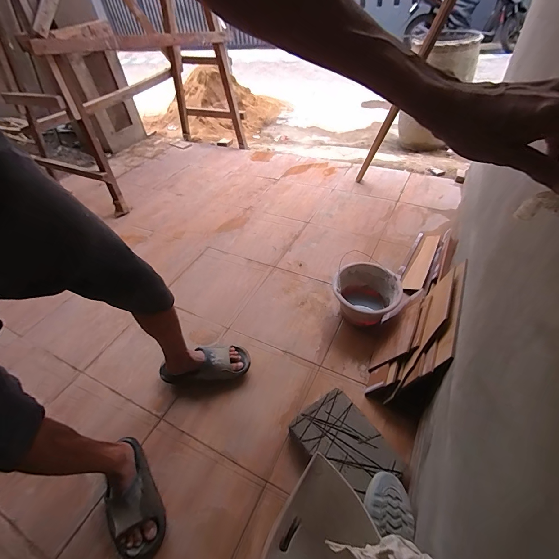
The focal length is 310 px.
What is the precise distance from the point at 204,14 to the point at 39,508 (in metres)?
2.774

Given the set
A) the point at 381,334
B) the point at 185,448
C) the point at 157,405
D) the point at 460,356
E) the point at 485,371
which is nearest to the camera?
the point at 485,371

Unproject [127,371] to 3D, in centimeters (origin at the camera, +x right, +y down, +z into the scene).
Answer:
(-57.1, 34.3, 117.3)

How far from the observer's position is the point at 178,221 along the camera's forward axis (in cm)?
194.0

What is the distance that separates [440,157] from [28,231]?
2.781 meters

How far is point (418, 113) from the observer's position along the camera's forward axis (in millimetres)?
314

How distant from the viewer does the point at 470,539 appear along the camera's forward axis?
0.401 metres

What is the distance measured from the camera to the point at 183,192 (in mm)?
2184

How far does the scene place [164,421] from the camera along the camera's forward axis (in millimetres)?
1026

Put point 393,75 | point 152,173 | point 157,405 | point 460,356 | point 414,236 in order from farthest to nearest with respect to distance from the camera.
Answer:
point 152,173 → point 414,236 → point 157,405 → point 460,356 → point 393,75

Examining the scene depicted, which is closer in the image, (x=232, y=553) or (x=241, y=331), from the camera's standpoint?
(x=232, y=553)

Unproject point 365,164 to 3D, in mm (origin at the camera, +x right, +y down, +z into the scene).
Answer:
(567, -758, 2071)

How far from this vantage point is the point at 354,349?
1160 millimetres

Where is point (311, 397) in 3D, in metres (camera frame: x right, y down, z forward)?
(0.107, 0.396, 1.055)

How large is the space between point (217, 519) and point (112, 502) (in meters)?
0.281

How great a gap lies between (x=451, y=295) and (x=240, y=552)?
0.913 meters

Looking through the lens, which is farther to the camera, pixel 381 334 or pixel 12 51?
pixel 12 51

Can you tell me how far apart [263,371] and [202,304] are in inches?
17.40

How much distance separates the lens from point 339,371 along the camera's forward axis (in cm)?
111.0

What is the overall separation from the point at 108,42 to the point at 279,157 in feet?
4.196

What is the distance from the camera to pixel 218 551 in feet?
2.589

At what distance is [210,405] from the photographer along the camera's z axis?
105.1 centimetres

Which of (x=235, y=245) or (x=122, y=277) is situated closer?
(x=122, y=277)
